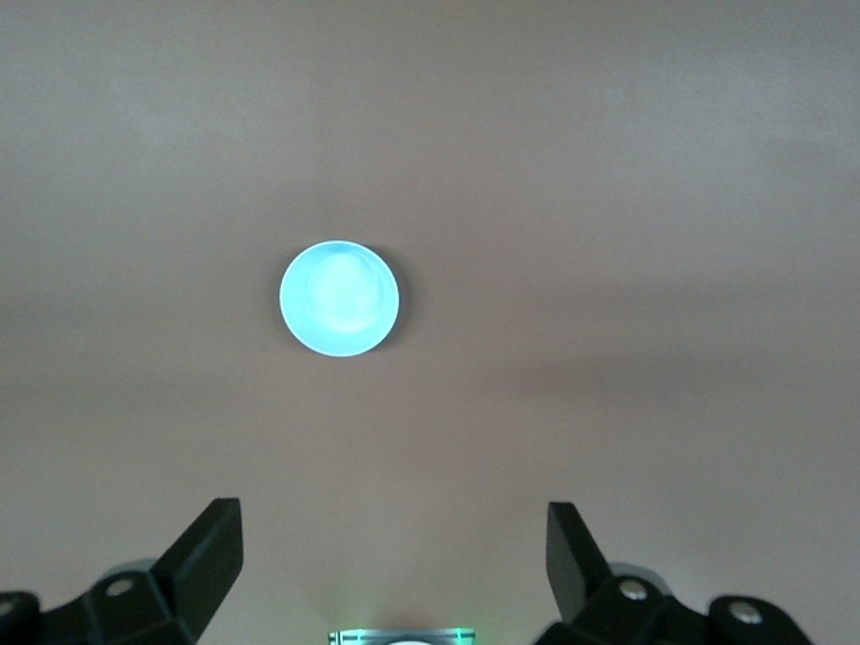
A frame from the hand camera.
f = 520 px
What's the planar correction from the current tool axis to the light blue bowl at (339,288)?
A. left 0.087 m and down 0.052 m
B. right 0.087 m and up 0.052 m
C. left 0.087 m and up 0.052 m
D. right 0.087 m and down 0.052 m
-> C.
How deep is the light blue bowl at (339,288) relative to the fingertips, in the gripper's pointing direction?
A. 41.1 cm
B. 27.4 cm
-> A.
